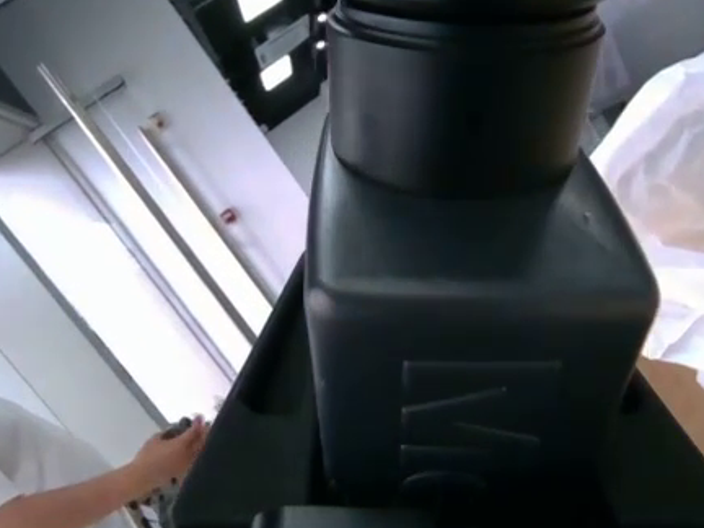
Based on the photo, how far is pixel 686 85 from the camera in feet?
1.383

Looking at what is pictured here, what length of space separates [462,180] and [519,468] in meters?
0.039

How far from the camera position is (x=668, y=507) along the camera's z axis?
6.5cm

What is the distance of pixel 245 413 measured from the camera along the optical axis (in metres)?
0.078

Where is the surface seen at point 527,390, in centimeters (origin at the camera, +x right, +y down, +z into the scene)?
(2.1, 1.5, 6.1)

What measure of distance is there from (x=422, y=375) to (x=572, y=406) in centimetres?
1.9

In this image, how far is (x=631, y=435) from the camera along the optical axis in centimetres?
7.4

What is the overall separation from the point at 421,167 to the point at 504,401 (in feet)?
0.098

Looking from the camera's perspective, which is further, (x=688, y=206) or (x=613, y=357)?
(x=688, y=206)

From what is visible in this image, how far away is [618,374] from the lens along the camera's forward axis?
59mm

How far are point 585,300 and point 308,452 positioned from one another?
4.2 cm

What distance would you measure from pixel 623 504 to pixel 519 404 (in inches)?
0.81

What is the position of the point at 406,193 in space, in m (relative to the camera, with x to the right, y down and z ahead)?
(0.007, -0.009, 0.066)

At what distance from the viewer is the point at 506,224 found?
0.061 metres

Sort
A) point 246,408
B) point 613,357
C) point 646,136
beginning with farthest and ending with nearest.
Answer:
point 646,136
point 246,408
point 613,357

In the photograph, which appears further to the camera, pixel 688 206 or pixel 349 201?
pixel 688 206

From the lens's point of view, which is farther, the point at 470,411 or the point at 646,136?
the point at 646,136

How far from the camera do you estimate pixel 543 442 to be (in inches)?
2.59

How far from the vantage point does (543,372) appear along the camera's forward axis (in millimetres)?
59

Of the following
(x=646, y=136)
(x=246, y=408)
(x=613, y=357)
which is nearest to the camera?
(x=613, y=357)

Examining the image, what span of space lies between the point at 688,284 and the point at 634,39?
0.535 m

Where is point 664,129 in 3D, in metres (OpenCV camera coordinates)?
(0.263, -0.114, 0.432)

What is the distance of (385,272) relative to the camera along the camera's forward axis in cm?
5.7
